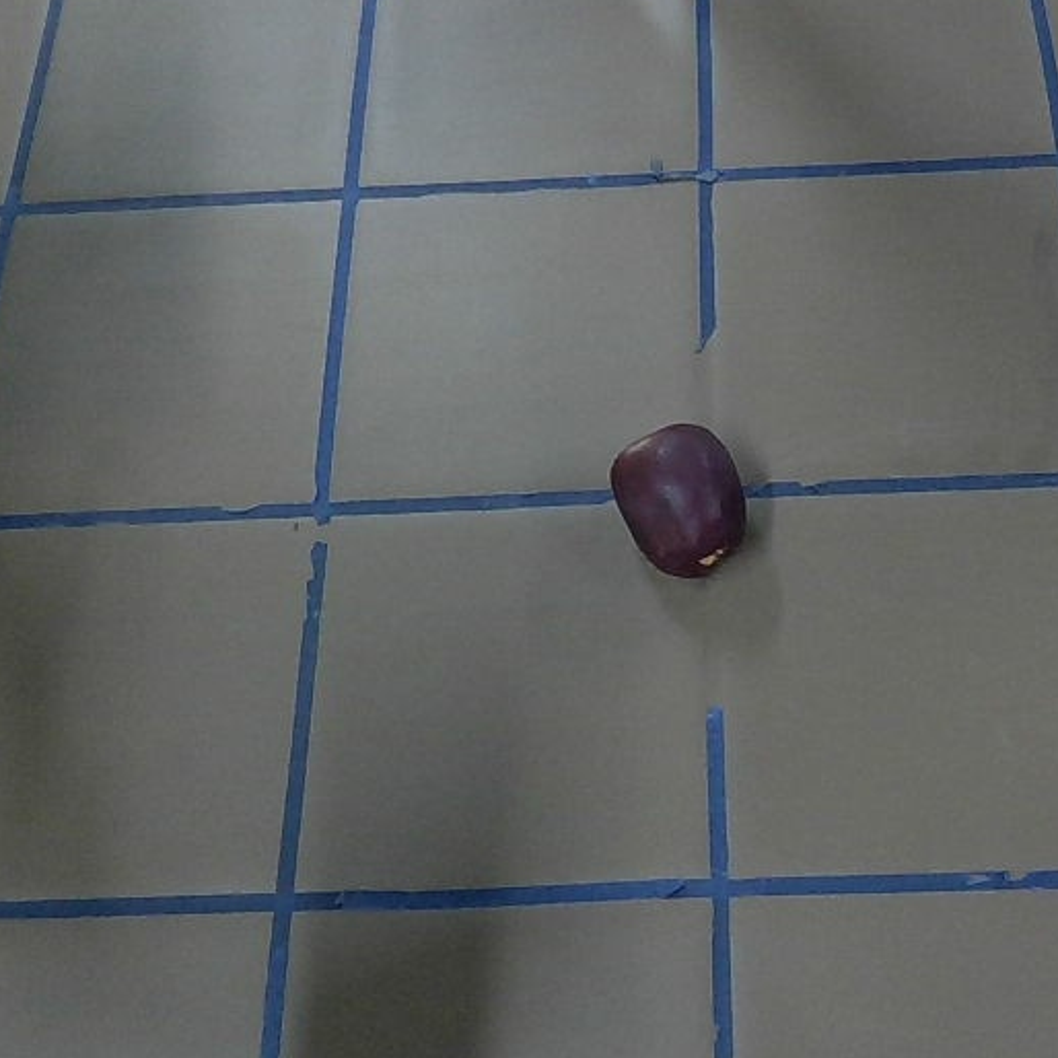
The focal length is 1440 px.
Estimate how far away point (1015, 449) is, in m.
0.887
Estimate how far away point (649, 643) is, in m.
0.847
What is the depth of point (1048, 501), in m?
0.868
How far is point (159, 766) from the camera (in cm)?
83.2
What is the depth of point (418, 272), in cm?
96.0
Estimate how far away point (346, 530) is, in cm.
89.0
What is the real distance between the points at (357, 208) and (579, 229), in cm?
15.6
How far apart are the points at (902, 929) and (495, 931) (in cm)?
22.0
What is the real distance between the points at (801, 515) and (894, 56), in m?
0.363
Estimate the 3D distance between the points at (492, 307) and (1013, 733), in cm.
42.8
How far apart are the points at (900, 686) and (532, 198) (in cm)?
41.9
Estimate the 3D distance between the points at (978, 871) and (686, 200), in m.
0.480
